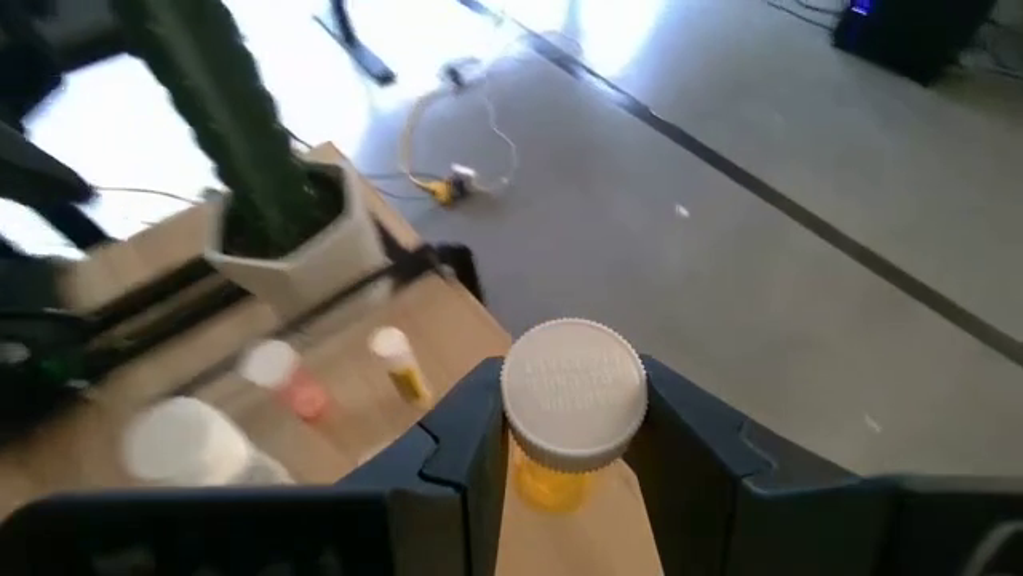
The white cap near 573,375 is roughly 25 mm across.
The camera sees the white cap near 573,375 at a depth of 90 mm.
